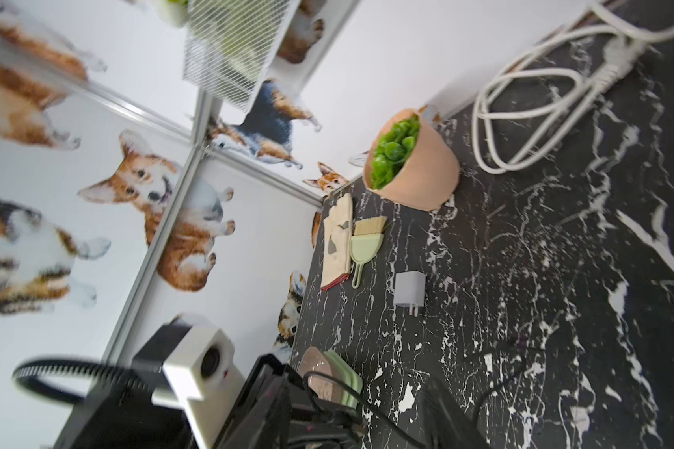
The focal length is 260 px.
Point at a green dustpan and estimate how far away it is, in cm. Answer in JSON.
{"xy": [364, 243], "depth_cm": 62.6}
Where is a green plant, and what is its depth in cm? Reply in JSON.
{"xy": [395, 145], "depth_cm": 37.8}
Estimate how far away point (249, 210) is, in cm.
85.5
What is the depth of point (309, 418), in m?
0.178
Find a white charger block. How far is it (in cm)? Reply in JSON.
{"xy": [408, 281], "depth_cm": 44.1}
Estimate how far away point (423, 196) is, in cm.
43.4
